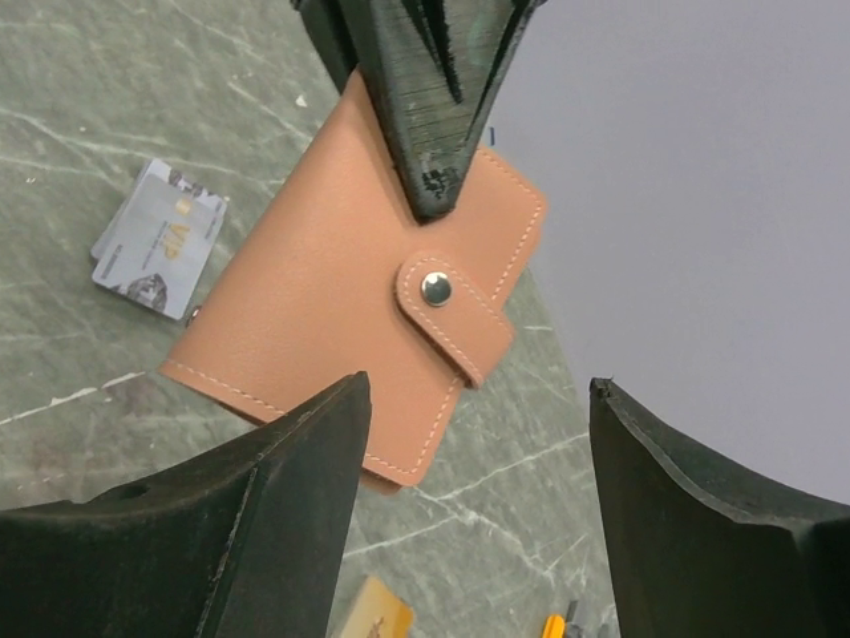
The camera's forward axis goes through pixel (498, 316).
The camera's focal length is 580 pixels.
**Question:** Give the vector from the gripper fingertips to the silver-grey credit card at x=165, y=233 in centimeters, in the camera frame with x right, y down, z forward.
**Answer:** (-21.0, -7.2, 22.1)

